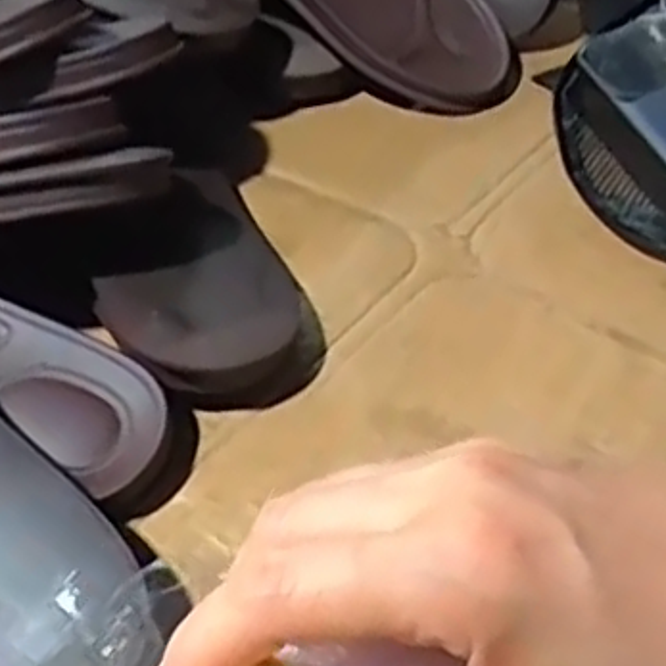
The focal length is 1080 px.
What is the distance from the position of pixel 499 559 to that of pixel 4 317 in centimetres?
29.9

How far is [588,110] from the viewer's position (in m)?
0.567

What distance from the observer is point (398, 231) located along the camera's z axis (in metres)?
0.533

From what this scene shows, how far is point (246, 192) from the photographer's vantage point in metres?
0.569

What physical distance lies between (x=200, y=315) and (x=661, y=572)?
0.861 ft

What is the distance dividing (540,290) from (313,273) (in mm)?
108

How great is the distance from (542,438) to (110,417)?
175mm

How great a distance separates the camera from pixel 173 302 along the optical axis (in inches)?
17.97

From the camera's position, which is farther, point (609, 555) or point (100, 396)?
point (100, 396)

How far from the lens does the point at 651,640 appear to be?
0.715 ft

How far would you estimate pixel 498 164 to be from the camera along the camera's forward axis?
0.563 m

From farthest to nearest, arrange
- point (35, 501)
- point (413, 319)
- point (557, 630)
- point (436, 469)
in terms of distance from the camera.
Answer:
point (413, 319) > point (35, 501) > point (436, 469) > point (557, 630)

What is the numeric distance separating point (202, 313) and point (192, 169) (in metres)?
0.124

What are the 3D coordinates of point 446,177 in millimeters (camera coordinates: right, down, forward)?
(58, -80, 553)

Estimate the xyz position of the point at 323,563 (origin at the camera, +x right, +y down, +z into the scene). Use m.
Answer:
(-0.002, 0.047, 0.221)

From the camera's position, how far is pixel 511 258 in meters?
0.514

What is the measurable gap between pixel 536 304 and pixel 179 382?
16.6 centimetres

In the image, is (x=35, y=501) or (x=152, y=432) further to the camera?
(x=152, y=432)

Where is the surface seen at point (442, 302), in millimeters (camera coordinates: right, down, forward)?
(51, -14, 497)

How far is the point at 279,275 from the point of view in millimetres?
492

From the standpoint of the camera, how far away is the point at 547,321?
19.17 inches

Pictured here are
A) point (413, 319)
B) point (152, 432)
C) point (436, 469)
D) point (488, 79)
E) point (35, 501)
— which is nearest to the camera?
point (436, 469)

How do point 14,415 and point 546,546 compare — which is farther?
point 14,415
